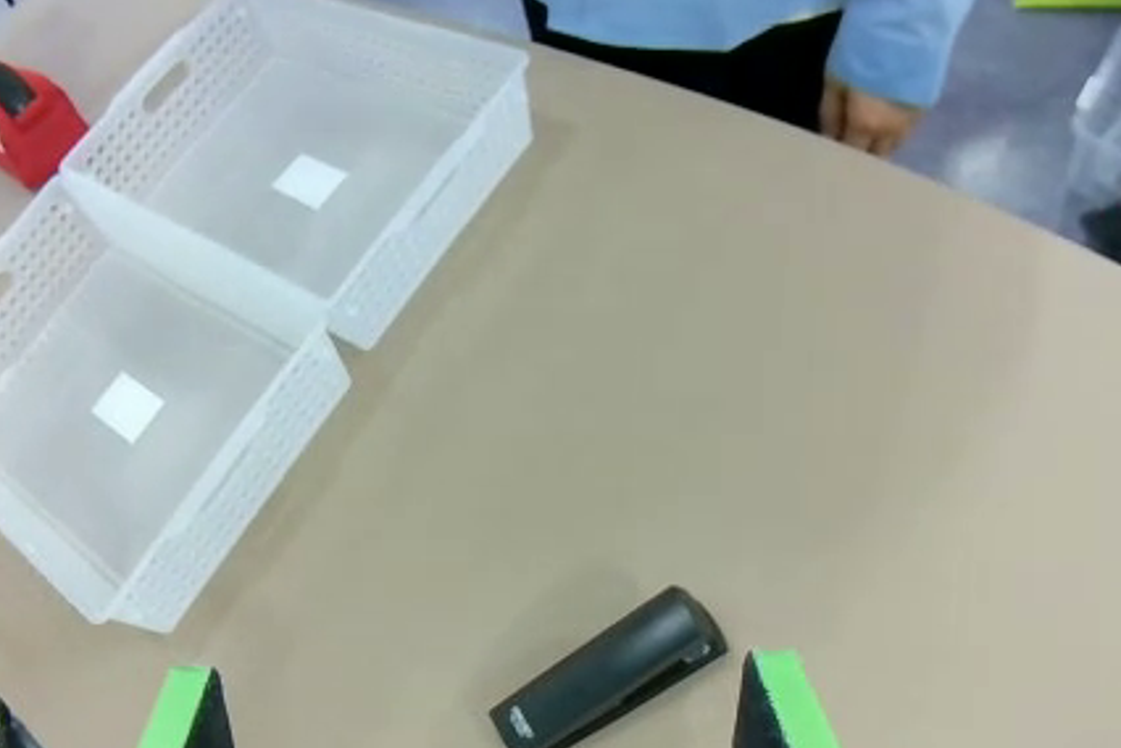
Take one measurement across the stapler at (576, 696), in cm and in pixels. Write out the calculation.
True span ≈ 11.6 cm
Opposite edges: (502, 744), (709, 612)
Apparent span = sqrt((709 - 502)^2 + (744 - 612)^2) = 246 px
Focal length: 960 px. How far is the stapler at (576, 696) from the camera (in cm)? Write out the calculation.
Distance = focal length * true span / apparent span = 960 * 11.6 / 246 = 45.3 cm
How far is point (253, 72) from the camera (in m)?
0.747
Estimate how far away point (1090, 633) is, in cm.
41.3
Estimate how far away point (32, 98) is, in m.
0.707
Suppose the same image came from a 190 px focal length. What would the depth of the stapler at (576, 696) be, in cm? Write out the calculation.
Distance = focal length * true span / apparent span = 190 * 11.6 / 246 = 9.0 cm
